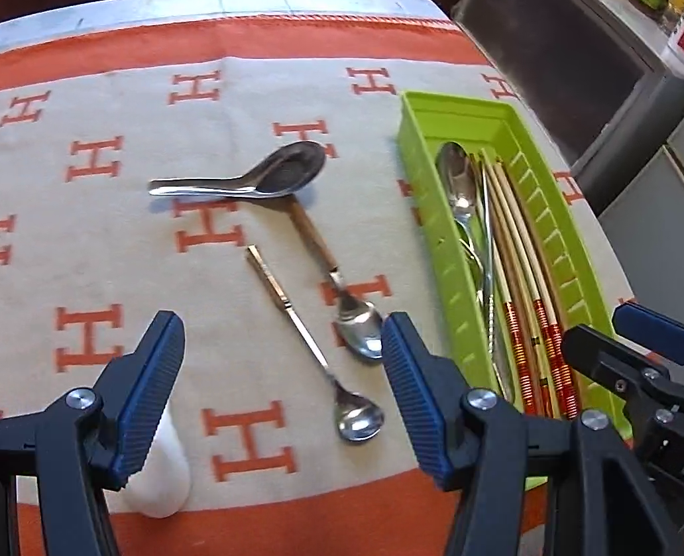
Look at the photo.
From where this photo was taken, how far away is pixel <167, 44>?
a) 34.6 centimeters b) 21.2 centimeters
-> a)
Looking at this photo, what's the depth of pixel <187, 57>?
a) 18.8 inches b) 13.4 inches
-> b)
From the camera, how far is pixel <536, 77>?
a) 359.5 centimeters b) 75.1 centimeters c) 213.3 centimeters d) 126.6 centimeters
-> b)
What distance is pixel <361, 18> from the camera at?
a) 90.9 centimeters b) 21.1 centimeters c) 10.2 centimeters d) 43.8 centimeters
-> d)
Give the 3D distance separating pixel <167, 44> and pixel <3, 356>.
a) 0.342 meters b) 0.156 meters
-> a)
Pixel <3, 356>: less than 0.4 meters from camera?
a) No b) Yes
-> b)
